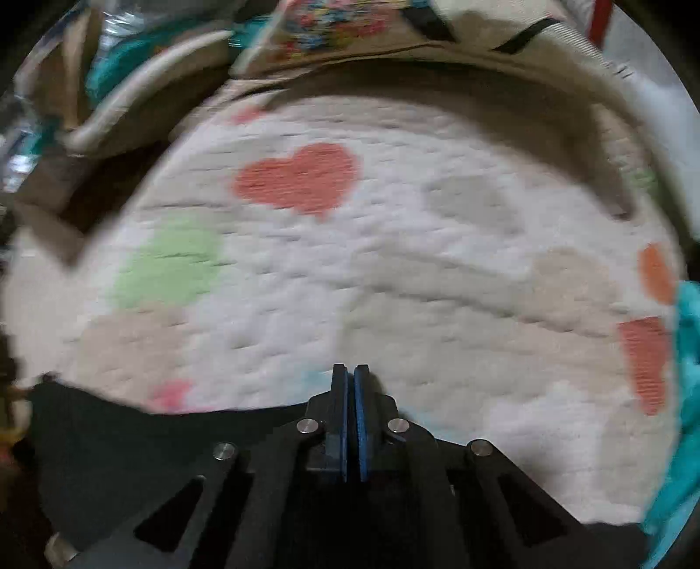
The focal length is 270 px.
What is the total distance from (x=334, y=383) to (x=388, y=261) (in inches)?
2.93

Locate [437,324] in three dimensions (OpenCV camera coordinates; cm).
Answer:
(4.7, 1.2, 13.4)

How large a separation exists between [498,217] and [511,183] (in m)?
0.045

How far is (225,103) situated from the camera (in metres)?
0.248

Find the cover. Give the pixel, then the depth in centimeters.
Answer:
(393, 245), 15.1 centimeters

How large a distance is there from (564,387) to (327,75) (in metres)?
0.337

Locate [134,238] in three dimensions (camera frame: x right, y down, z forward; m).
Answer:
(-0.180, -0.054, 0.172)

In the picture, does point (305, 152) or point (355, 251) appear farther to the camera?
point (305, 152)

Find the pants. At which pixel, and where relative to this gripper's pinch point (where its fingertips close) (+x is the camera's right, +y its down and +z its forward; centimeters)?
(145, 442), offset (-11.1, 4.1, -2.8)

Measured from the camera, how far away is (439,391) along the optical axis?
0.400ft

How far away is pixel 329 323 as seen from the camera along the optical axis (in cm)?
13.7

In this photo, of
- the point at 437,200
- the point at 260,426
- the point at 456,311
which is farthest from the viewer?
the point at 437,200

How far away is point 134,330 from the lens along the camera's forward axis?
135 mm

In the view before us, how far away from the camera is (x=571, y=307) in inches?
4.99

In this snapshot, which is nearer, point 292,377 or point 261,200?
point 292,377

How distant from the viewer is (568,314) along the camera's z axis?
12.6cm

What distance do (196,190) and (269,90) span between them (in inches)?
6.31

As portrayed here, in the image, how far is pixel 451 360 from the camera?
0.416 feet

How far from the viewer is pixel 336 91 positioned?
200 mm
